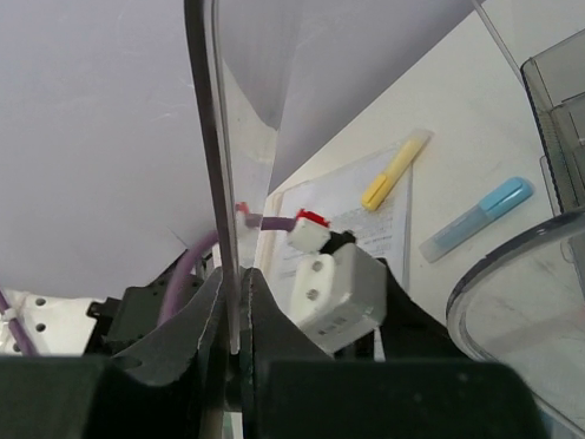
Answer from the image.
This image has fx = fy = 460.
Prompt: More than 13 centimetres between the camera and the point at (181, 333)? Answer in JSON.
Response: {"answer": false}

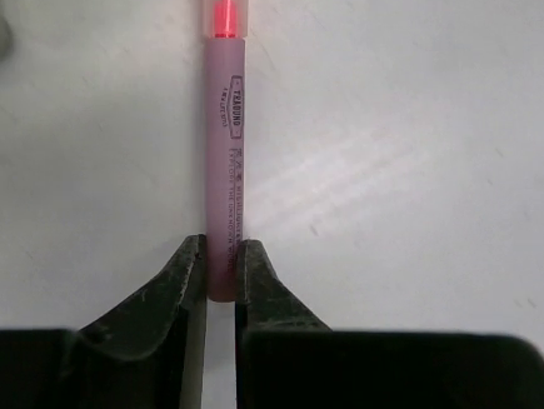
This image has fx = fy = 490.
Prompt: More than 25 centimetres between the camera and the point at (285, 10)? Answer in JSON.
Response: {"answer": false}

